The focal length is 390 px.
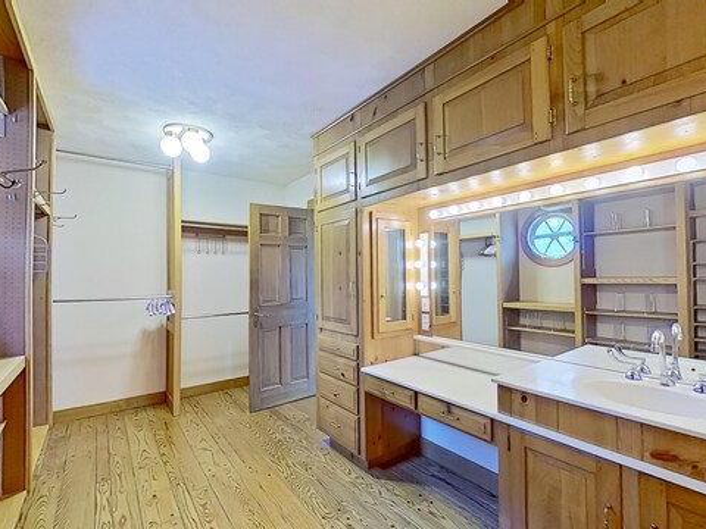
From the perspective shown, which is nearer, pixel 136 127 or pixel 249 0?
pixel 249 0

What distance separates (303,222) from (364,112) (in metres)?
1.65

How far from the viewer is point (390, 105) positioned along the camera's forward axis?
2.29 metres

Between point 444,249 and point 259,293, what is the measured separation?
72.3 inches

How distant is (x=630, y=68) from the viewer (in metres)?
1.31

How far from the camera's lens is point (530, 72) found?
1.58m

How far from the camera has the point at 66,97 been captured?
232 centimetres

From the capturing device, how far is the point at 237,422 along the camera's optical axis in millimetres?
3314

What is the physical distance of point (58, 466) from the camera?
8.40 ft

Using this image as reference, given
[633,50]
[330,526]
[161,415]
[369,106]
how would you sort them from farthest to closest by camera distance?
[161,415], [369,106], [330,526], [633,50]

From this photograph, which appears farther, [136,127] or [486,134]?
[136,127]

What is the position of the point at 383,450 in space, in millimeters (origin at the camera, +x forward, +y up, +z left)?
(2547, -1228, -195)

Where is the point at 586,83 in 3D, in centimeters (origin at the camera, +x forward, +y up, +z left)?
(141, 66, -84)

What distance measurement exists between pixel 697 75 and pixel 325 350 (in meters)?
2.41

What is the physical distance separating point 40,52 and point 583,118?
244 cm

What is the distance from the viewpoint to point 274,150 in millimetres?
3353

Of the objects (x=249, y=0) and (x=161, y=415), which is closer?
(x=249, y=0)

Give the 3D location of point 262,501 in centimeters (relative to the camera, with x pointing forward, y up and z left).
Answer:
(218, -135, 52)

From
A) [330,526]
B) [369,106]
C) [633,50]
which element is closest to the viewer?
[633,50]

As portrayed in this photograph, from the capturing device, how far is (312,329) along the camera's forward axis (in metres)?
4.00

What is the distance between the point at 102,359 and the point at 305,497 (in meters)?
2.47

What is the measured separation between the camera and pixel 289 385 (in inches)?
150

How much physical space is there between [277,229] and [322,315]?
1228 millimetres
